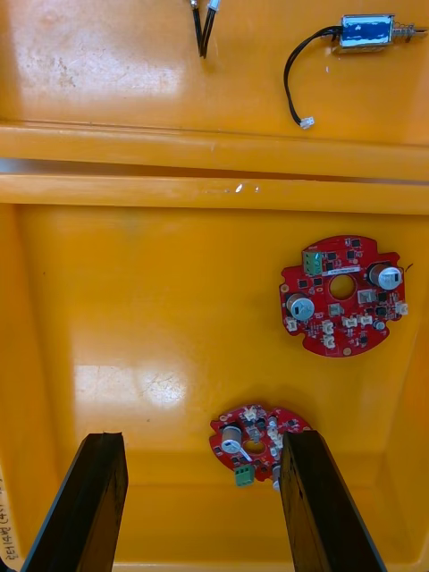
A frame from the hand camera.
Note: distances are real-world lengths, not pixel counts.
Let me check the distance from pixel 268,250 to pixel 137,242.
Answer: 93 millimetres
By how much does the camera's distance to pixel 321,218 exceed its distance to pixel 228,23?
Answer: 39 millimetres
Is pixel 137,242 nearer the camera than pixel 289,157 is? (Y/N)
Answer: N
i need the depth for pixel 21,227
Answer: 244 millimetres
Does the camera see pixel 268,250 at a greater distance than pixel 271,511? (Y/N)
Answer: N
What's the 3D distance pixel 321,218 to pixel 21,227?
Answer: 209 millimetres
